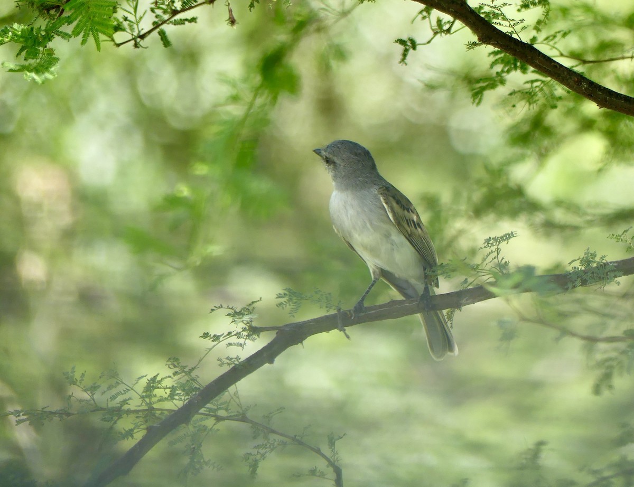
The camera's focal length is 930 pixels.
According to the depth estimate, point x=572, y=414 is 47.4 cm from the camera.
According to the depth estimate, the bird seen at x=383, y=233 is 50.3 cm from the camera.
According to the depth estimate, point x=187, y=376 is 39.9 cm from the camera.
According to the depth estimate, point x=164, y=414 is 39.2 cm from the camera.
